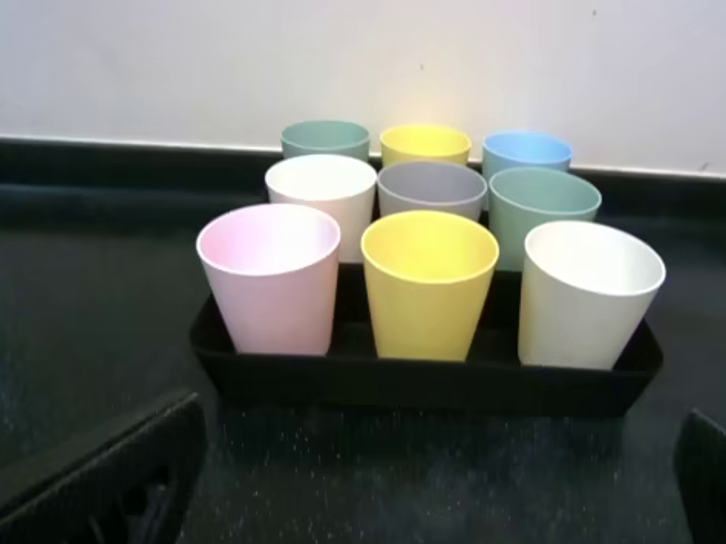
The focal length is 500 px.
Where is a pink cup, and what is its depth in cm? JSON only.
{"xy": [267, 244], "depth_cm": 29.6}
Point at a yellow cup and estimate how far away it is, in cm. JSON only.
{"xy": [431, 252], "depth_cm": 30.9}
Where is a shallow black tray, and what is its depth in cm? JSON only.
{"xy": [484, 383], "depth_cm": 27.5}
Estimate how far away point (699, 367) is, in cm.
33.1
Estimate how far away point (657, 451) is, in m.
0.272
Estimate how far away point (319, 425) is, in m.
0.278
